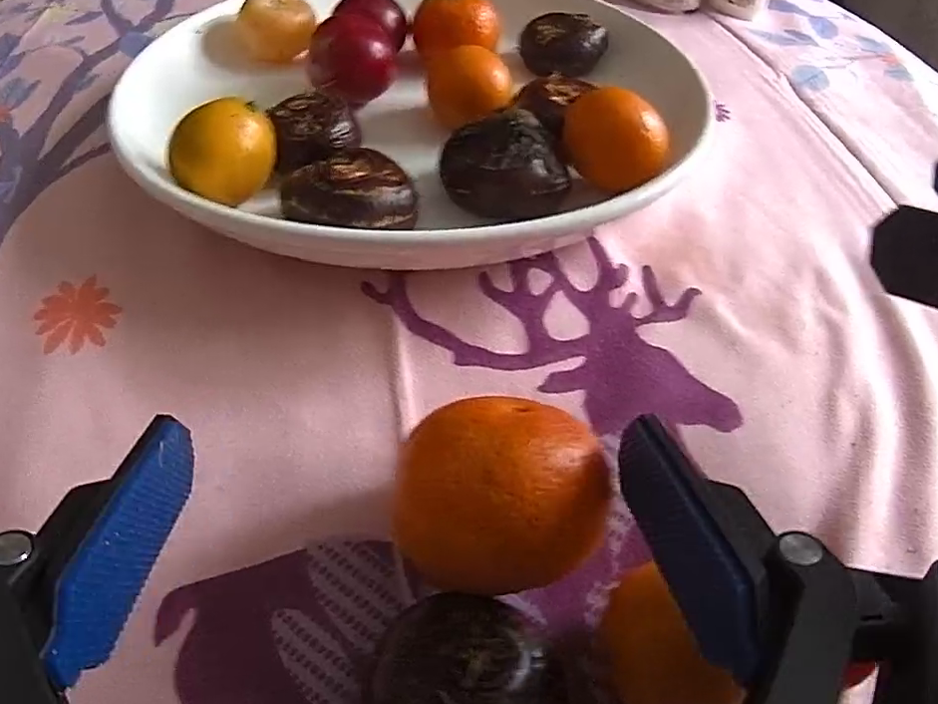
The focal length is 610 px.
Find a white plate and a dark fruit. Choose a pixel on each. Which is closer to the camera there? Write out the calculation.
White plate: at (188, 67), depth ≈ 28.2 cm
Dark fruit: at (498, 162), depth ≈ 19.5 cm
Depths: 19.5 < 28.2
Closer: dark fruit
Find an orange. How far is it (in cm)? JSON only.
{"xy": [503, 486], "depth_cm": 10.4}
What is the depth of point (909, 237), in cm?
9.0
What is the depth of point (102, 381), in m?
0.168
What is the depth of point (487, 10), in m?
0.276
